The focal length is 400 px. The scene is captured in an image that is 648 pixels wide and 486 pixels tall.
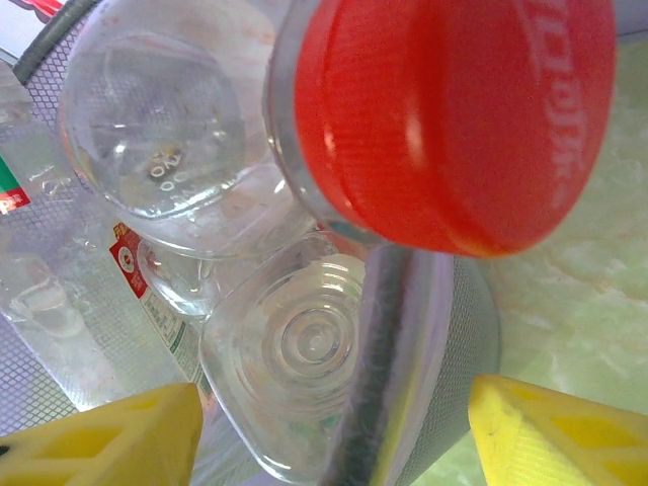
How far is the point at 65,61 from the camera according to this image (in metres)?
0.204

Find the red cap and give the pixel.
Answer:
[446, 123]

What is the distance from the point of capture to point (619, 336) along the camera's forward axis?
0.878 ft

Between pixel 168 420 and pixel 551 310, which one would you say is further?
pixel 551 310

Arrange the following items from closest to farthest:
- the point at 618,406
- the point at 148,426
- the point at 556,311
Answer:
the point at 148,426, the point at 618,406, the point at 556,311

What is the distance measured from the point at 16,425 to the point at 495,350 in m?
0.288

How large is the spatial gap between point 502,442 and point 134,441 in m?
0.068

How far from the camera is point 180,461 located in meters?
0.082

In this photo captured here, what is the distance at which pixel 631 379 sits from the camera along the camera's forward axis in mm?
258

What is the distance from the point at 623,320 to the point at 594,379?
0.045 metres

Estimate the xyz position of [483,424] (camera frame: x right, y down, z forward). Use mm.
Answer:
(34, 40, 86)

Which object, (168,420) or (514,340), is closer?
(168,420)

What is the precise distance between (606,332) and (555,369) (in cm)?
4.3

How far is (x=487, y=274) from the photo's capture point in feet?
1.059

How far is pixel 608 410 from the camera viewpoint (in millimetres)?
70

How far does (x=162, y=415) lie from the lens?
7.5 cm

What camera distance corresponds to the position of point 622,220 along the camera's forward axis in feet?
0.938

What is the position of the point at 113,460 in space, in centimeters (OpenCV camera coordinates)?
(-3.3, 3.3, 6.0)
